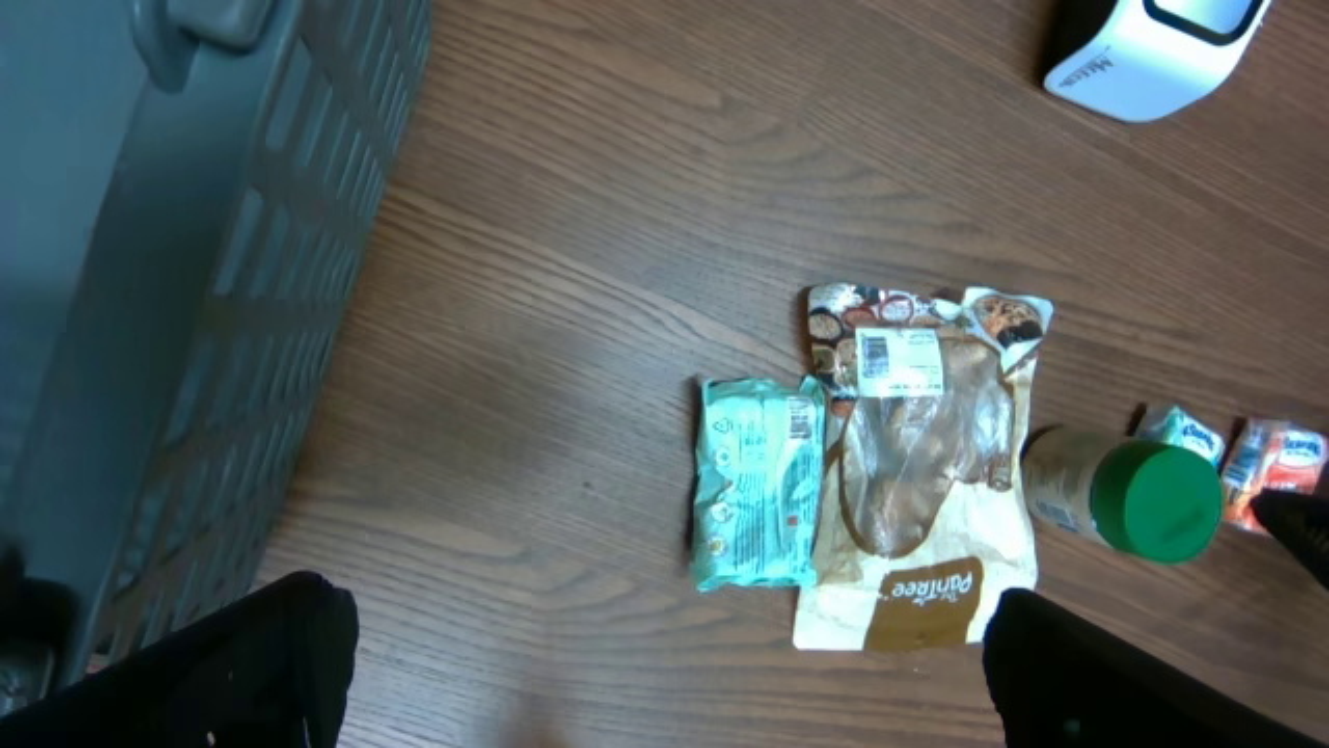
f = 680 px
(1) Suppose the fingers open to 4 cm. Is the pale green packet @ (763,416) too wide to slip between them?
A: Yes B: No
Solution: A
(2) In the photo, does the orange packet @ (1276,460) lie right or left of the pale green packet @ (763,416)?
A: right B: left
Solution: A
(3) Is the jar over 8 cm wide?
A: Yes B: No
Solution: B
